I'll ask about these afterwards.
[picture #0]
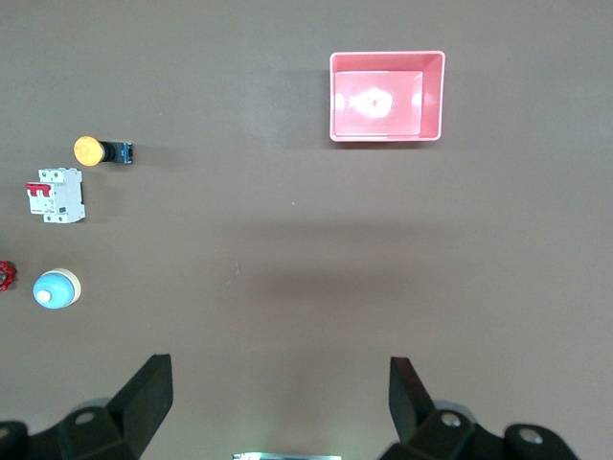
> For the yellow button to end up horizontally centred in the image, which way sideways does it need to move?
right
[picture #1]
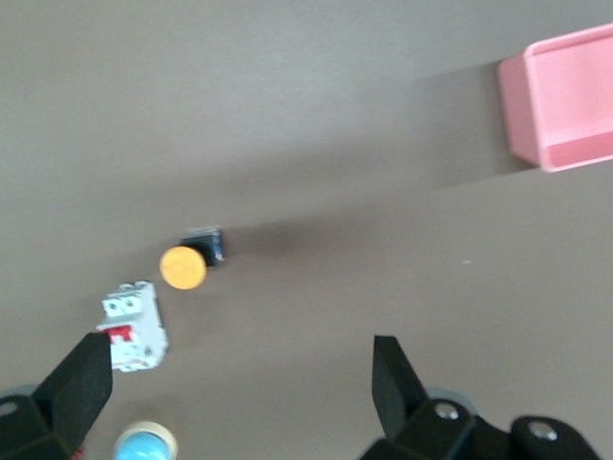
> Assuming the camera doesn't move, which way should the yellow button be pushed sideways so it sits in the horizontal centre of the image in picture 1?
right
